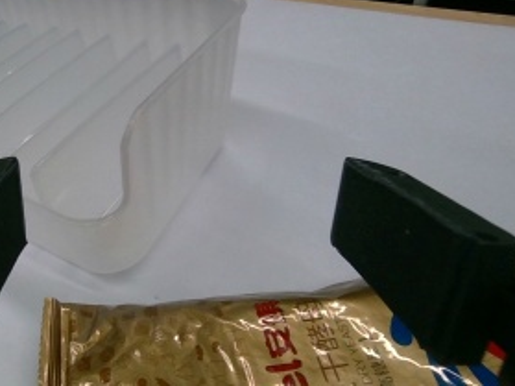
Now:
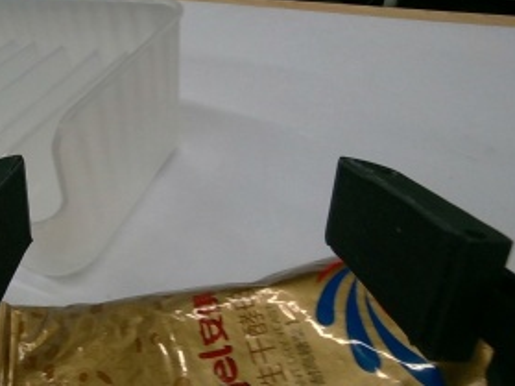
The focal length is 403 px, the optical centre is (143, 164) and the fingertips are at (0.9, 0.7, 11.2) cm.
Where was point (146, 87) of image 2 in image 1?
[206, 84]
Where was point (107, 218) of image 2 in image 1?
[158, 217]
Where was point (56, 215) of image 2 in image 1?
[116, 211]
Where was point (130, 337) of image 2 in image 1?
[190, 343]
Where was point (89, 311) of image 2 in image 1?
[144, 313]
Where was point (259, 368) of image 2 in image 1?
[332, 385]
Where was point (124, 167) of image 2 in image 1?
[178, 164]
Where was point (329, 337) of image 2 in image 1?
[407, 358]
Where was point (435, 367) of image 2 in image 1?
out of view
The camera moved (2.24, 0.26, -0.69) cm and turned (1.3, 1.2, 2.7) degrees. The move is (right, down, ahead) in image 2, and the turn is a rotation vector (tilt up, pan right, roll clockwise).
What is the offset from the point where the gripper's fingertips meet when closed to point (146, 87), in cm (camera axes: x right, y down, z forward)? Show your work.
Same point in image 1: (206, 84)
Lens distortion: small
Corrected for the turn = (206, 84) rotated by (-1.3, -1.2, -2.7) degrees = (194, 91)
Disparity in x = 194 − 146 = 48 px
Pixels from centre = 194 − 143 = 51 px
Depth = (focal length × move right − pixels from centre × move ahead) / disparity = (403 × 2.24 − 51 × (-0.69)) / 48 = (902.72 − (-35.19)) / 48 = 937.91 / 48 = 19.5 cm
Right of the camera = (x − centre x) × depth / focal length = (146 − 143) × 19.5 / 403 = 0.1 cm
Down from the camera = (y − centre y) × depth / focal length = (87 − 164) × 19.5 / 403 = -3.7 cm
From the fingertips = (right, down, depth) − fingertips = (0.1, -3.7, 19.5) − (0.9, 0.7, 11.2) = (-0.8, -4.4, 8.3) cm
Between the fingers? no
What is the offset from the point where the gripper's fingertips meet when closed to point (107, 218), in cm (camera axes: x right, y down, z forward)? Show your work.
Same point in image 1: (158, 217)
Lens distortion: small
Corrected for the turn = (158, 217) rotated by (-1.3, -1.2, -2.7) degrees = (152, 226)
Disparity in x = 152 − 107 = 45 px
Pixels from centre = 152 − 143 = 9 px
Depth = (focal length × move right − pixels from centre × move ahead) / disparity = (403 × 2.24 − 9 × (-0.69)) / 45 = (902.72 − (-6.21)) / 45 = 908.93 / 45 = 20.2 cm
Right of the camera = (x − centre x) × depth / focal length = (107 − 143) × 20.2 / 403 = -1.8 cm
Down from the camera = (y − centre y) × depth / focal length = (218 − 164) × 20.2 / 403 = 2.7 cm
From the fingertips = (right, down, depth) − fingertips = (-1.8, 2.7, 20.2) − (0.9, 0.7, 11.2) = (-2.7, 2.0, 9.0) cm
Between the fingers? no
